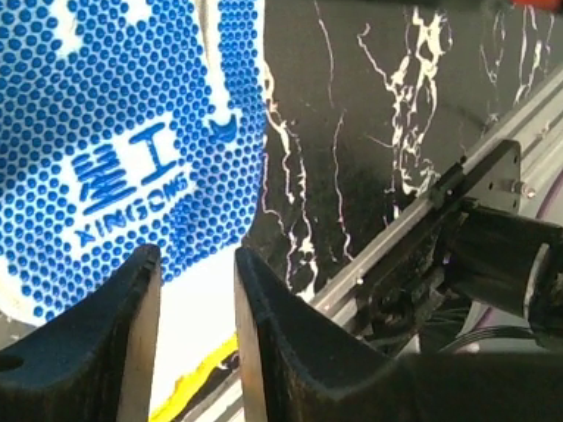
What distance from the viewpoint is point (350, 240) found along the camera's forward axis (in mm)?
331

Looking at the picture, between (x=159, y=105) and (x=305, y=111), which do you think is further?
(x=305, y=111)

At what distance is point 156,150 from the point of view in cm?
19.0

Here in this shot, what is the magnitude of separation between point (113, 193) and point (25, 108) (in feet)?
0.132

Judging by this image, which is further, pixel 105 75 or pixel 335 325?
pixel 105 75

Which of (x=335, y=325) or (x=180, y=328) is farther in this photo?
(x=180, y=328)

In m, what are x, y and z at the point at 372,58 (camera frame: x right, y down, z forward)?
(0.046, -0.079, 0.302)

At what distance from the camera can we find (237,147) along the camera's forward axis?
21.7 centimetres

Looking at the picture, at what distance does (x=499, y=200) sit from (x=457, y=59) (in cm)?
13.1

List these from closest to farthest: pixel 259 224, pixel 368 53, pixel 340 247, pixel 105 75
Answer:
pixel 105 75, pixel 259 224, pixel 368 53, pixel 340 247

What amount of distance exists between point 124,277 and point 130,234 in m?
0.077

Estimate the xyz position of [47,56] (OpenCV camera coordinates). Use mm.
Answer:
(-66, -44, 155)

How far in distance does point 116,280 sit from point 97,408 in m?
0.055

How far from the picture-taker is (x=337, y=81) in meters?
0.284

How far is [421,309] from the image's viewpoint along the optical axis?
0.402 m

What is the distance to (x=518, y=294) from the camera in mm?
367

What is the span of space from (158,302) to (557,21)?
0.455 meters

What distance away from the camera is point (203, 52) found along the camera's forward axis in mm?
197

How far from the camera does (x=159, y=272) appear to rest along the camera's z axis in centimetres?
13.3

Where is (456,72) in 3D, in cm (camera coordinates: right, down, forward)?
(10.7, -8.6, 37.2)

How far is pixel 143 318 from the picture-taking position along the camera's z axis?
0.104 metres

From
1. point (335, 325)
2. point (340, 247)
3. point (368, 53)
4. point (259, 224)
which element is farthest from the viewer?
point (340, 247)

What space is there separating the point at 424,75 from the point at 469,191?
0.104 meters
